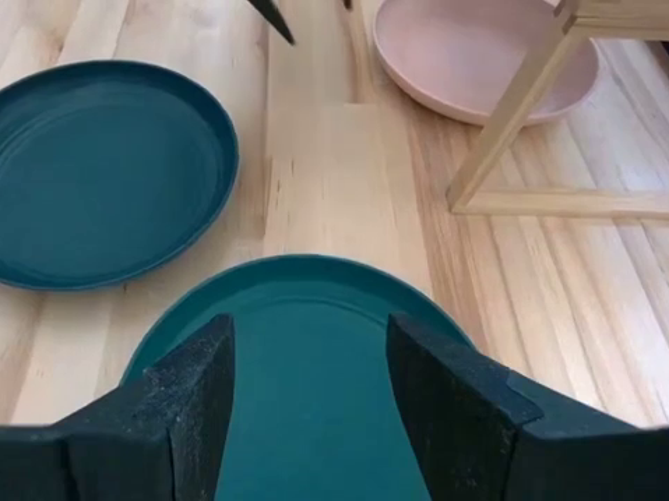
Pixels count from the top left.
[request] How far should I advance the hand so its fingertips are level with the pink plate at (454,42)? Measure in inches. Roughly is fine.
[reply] 15 inches.
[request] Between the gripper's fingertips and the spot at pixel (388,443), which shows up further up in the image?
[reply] The gripper's fingertips.
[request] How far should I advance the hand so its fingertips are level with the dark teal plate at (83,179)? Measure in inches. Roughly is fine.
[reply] 9 inches.
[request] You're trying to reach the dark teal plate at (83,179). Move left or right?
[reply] Left.
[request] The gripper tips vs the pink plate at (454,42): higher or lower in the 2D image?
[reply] Lower.
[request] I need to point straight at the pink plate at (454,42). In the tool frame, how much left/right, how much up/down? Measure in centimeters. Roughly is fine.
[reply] Right by 16 centimeters and up by 9 centimeters.
